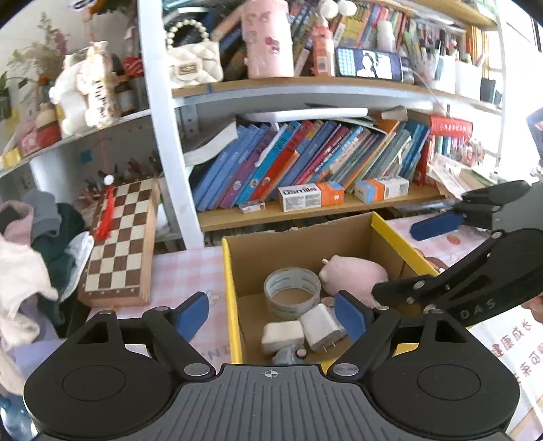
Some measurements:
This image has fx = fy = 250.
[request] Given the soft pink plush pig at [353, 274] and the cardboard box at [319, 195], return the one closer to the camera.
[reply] soft pink plush pig
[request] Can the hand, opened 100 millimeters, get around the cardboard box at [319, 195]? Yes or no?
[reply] Yes
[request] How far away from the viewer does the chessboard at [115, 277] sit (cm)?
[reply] 37.4
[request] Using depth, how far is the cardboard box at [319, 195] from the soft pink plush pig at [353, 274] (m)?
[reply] 0.263
